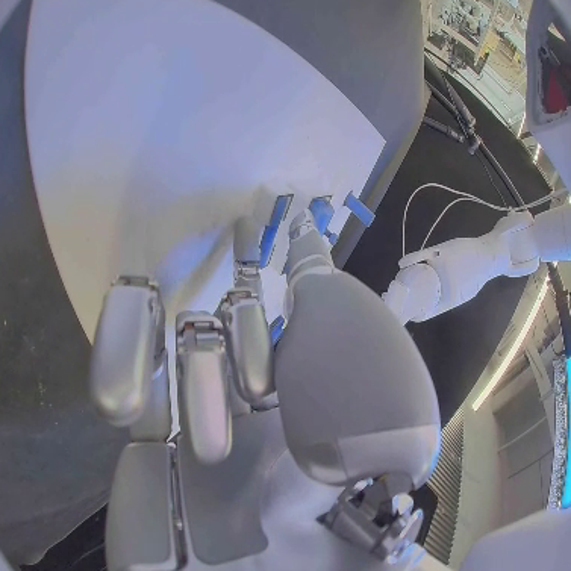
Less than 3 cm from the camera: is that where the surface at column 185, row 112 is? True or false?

false

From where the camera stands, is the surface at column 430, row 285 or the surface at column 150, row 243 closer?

surface at column 150, row 243

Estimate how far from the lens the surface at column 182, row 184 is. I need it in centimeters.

7.8

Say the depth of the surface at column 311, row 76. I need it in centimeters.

9.6

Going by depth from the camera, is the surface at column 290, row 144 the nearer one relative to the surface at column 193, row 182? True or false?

false

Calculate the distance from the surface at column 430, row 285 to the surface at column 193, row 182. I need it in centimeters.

41.0

